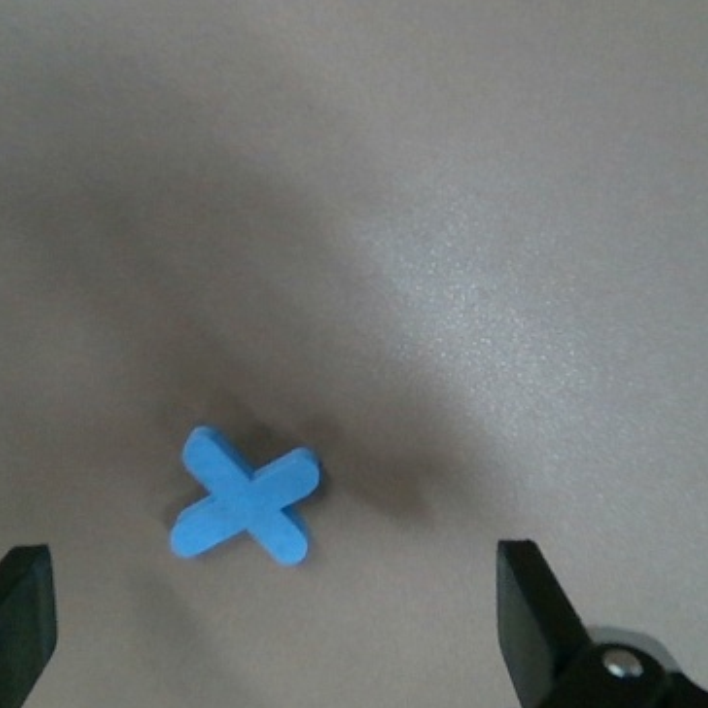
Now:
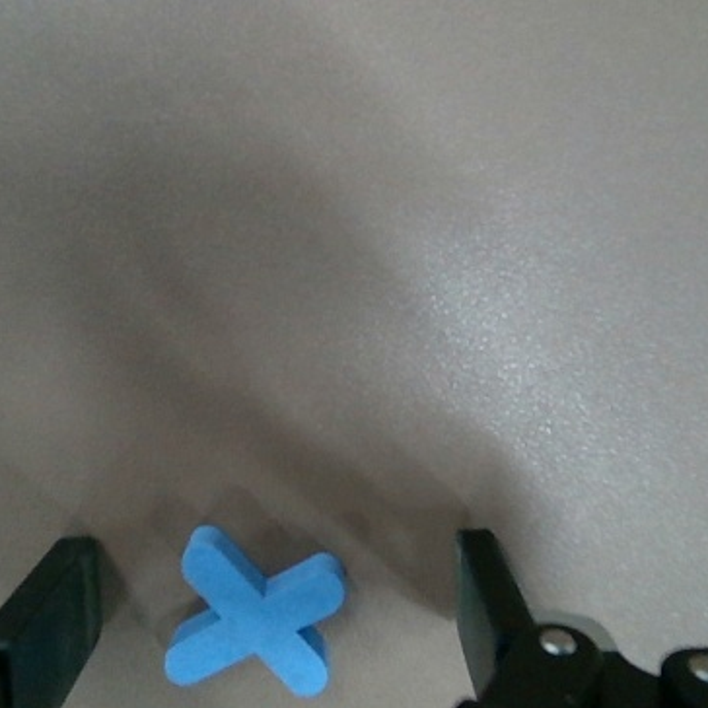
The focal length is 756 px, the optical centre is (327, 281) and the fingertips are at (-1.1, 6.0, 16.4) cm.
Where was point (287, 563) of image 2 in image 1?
[272, 455]
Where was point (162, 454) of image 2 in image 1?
[165, 367]
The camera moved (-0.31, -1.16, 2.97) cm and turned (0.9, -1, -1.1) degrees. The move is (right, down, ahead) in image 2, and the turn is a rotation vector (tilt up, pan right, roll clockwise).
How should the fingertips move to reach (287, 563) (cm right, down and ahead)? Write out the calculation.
In image 1: (272, 455)
Lens distortion: small
With the camera's turn undone = (272, 455) rotated by (-0.9, 1, 1.1) degrees = (282, 466)
Disparity in y = 466 - 563 = -97 px
Pixels from centre = 466 - 281 = 185 px
Depth = (focal length × move down - pixels from centre × move ahead) / disparity = (756 × (-1.16) - 185 × 2.97) / (-97) = (-876.96 - 549.45) / (-97) = -1426.41 / (-97) = 14.7 cm
Right of the camera = (x - centre x) × depth / focal length = (287 - 327) × 14.7 / 756 = -0.8 cm
Down from the camera = (y - centre y) × depth / focal length = (563 - 281) × 14.7 / 756 = 5.5 cm
Offset = (right, down, depth) - fingertips = (-0.8, 5.5, 14.7) - (-1.1, 6.0, 16.4) = (0.3, -0.5, -1.7) cm
Would closing now pinch that exact spot? yes
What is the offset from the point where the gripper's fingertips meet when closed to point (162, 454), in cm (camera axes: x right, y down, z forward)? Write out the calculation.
In image 1: (165, 367)
Lens distortion: small
With the camera's turn undone = (165, 367) rotated by (-0.9, 1, 1.1) degrees = (177, 376)
Disparity in y = 376 - 454 = -78 px
Pixels from centre = 376 - 281 = 95 px
Depth = (focal length × move down - pixels from centre × move ahead) / disparity = (756 × (-1.16) - 95 × 2.97) / (-78) = (-876.96 - 282.15) / (-78) = -1159.11 / (-78) = 14.9 cm
Right of the camera = (x - centre x) × depth / focal length = (162 - 327) × 14.9 / 756 = -3.3 cm
Down from the camera = (y - centre y) × depth / focal length = (454 - 281) × 14.9 / 756 = 3.4 cm
Offset = (right, down, depth) - fingertips = (-3.3, 3.4, 14.9) - (-1.1, 6.0, 16.4) = (-2.2, -2.6, -1.5) cm
Would closing now pinch that exact spot? no
